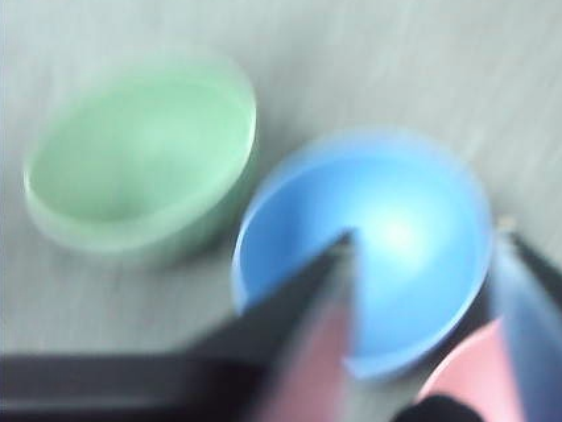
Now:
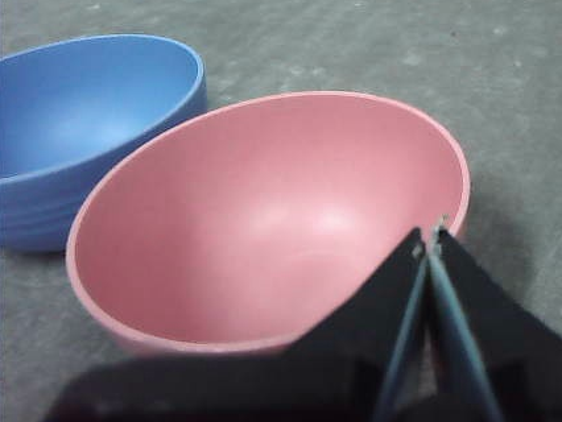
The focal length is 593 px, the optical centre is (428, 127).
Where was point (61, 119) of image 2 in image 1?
[342, 201]
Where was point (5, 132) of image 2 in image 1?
[301, 215]
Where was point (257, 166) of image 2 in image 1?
hidden
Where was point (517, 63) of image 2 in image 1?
out of view
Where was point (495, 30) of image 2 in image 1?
out of view
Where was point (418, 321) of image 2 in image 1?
on the gripper
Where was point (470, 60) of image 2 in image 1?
out of view
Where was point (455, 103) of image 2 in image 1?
out of view
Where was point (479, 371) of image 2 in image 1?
on the gripper
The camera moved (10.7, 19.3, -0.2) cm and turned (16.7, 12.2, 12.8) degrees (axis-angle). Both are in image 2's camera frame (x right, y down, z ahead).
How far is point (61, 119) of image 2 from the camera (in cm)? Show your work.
In image 1: (342, 201)
Lens distortion: small
Without the rotation = (342, 201) rotated by (-16.7, -12.2, -12.8) degrees = (236, 434)
Disparity in y = 434 - 119 = 315 px
Pixels from centre = 434 - 127 = 307 px
Depth = (focal length * move down - pixels from centre * move ahead) / disparity = (593 * 19.3 - 307 * (-0.2)) / 315 = (11444.9 - (-61.4)) / 315 = 11506.3 / 315 = 36.5 cm
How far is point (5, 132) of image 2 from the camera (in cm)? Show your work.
In image 1: (301, 215)
Lens distortion: small
Without the rotation = (301, 215) rotated by (-16.7, -12.2, -12.8) degrees = (188, 467)
Disparity in y = 467 - 132 = 335 px
Pixels from centre = 467 - 127 = 340 px
Depth = (focal length * move down - pixels from centre * move ahead) / disparity = (593 * 19.3 - 340 * (-0.2)) / 335 = (11444.9 - (-68)) / 335 = 11512.9 / 335 = 34.4 cm
